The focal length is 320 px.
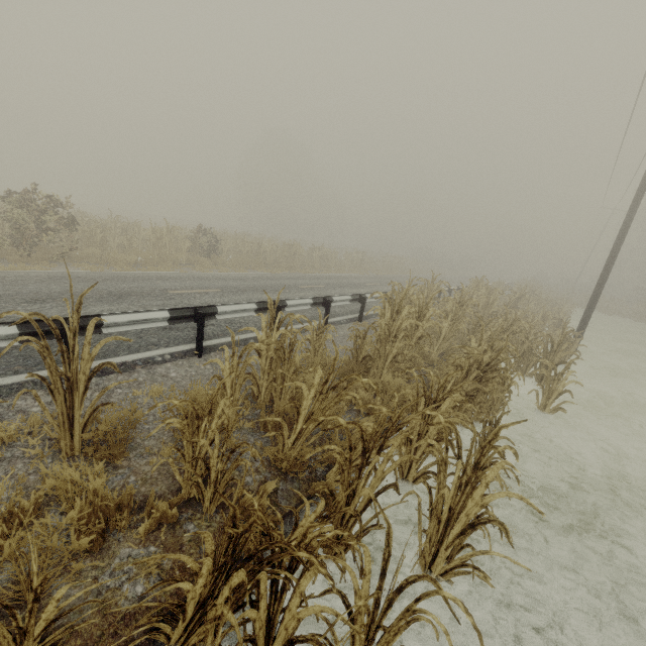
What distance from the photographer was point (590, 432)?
7297 millimetres

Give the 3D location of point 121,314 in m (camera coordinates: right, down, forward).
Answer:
(-3.18, -0.14, 5.11)

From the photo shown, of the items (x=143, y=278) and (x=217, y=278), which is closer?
(x=143, y=278)

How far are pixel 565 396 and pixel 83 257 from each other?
58.5 feet

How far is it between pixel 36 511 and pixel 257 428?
2281mm

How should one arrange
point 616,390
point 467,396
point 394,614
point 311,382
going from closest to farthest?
point 394,614 < point 311,382 < point 467,396 < point 616,390

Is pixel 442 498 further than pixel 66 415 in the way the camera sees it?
No

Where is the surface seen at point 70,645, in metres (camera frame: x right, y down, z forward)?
(-1.63, 2.07, 2.08)

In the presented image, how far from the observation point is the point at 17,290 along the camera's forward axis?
7363mm

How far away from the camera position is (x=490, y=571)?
3.53 meters

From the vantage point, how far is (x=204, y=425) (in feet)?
8.88

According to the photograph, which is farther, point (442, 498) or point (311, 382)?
point (311, 382)

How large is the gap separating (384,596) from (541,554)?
7.20 ft

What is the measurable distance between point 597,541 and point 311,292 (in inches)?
428

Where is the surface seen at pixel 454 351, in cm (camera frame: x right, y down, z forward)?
(379, 83, 930)

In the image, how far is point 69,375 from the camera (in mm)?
3156

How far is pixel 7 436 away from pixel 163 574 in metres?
2.39

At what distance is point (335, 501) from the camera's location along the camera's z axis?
106 inches

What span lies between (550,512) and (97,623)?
539 centimetres

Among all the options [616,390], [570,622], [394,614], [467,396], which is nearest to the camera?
[394,614]

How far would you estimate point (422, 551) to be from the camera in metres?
3.16

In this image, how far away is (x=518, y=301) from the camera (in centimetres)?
1571

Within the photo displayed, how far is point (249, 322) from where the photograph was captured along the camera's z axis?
27.1ft
